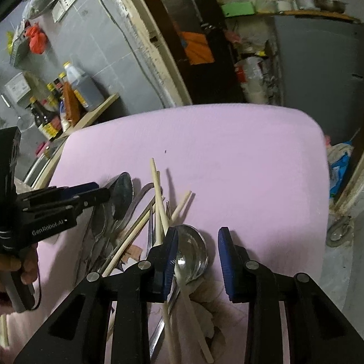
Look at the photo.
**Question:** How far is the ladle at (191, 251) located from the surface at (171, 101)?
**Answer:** 0.559 metres.

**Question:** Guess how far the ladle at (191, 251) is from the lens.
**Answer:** 0.116 metres.

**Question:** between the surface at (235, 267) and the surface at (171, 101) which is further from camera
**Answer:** The surface at (171, 101).

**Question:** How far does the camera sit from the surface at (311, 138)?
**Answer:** 0.133 metres.

